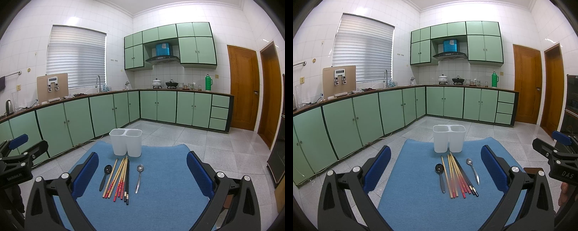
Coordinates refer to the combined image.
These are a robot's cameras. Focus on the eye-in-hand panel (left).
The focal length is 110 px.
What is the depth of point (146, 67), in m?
2.576
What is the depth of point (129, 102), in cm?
237.4
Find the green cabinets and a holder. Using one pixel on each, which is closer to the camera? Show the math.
Green cabinets: at (165, 106), depth ≈ 235.7 cm
Holder: at (126, 142), depth ≈ 49.9 cm
Depths: 49.9 < 235.7
Answer: holder
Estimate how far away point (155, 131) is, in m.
2.090
